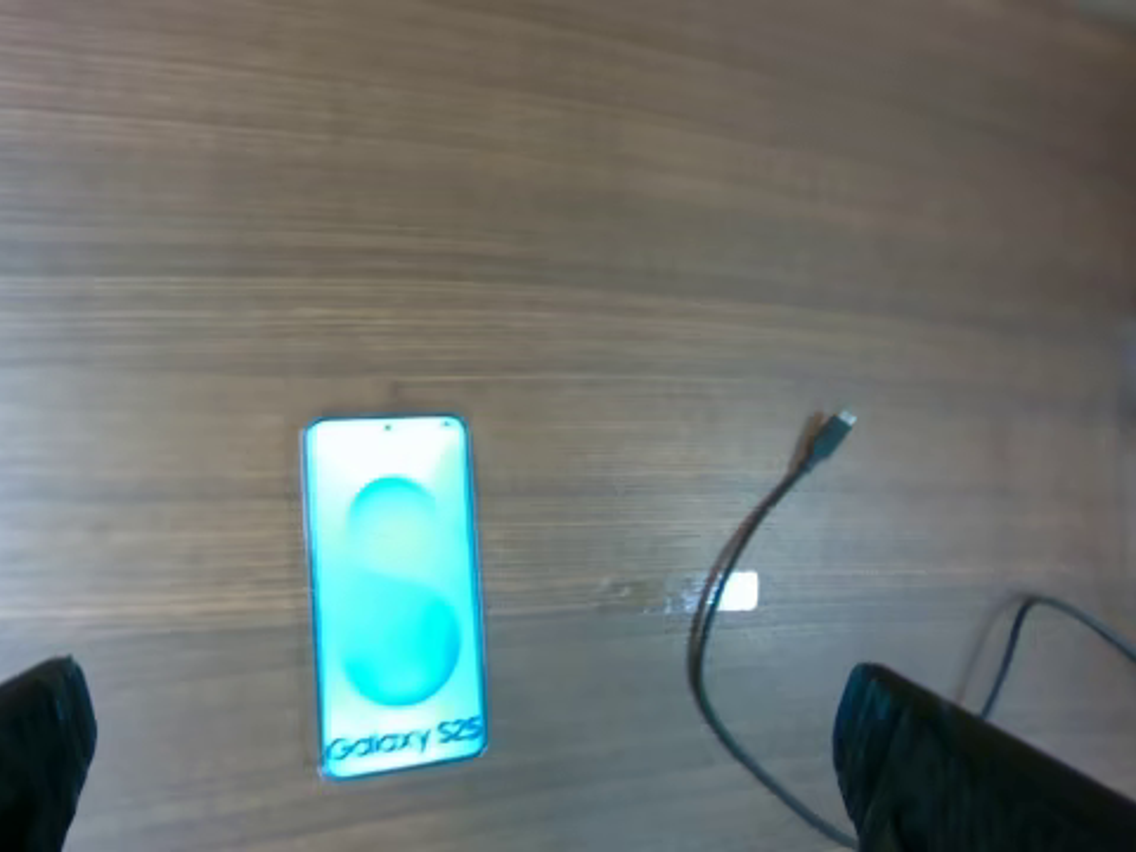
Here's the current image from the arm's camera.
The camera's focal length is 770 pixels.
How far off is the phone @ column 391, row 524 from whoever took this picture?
12.6 inches

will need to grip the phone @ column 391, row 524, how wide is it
2.8 inches

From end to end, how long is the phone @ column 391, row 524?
5.6 inches

